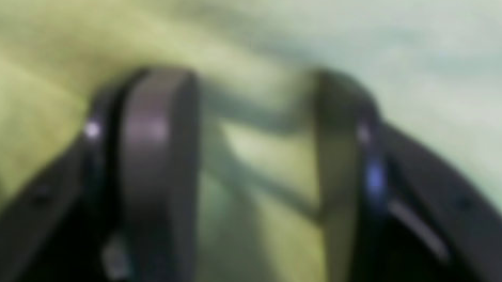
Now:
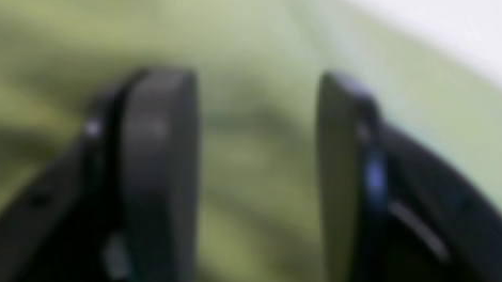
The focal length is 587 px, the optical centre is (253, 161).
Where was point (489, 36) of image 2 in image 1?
out of view
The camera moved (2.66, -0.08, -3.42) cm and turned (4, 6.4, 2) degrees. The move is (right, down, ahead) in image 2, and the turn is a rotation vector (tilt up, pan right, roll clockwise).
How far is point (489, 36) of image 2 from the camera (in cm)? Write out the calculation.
In image 1: out of view, so can't triangulate
Estimated depth ≈ 17.6 cm
